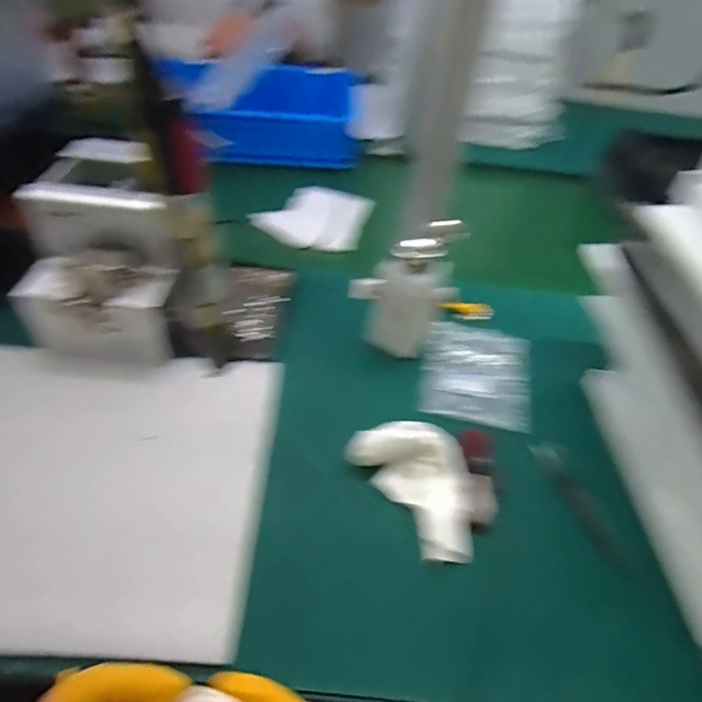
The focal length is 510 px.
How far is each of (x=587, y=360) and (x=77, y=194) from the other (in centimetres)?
52.1

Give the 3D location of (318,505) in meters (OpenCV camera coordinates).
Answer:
(-0.027, 0.131, 0.432)

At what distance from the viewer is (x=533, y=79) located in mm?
837

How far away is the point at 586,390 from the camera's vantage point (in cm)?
51.7

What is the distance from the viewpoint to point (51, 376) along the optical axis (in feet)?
1.576

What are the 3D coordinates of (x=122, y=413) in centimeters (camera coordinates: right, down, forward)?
(-20.6, 5.6, 45.9)

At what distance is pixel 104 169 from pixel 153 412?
236 millimetres

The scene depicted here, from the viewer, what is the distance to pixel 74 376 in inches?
18.99

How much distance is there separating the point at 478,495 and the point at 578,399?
0.553 ft

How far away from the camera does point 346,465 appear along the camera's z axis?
438mm

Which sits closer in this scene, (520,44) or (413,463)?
(413,463)

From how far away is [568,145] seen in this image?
3.109 feet

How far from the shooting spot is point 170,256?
1.115ft

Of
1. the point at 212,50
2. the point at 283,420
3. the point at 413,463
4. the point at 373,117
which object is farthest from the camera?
the point at 373,117

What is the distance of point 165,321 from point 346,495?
0.232m

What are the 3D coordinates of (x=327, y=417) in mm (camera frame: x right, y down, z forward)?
(-24, 67, 509)

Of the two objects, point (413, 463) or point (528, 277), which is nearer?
point (413, 463)

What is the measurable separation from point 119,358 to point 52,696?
1.039 ft

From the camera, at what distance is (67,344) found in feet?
1.571

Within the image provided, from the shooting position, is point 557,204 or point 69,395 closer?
point 69,395

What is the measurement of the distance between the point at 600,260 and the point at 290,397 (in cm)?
32.1

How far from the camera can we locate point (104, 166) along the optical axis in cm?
48.2

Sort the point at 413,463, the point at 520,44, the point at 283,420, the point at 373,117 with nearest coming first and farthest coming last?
1. the point at 413,463
2. the point at 283,420
3. the point at 520,44
4. the point at 373,117
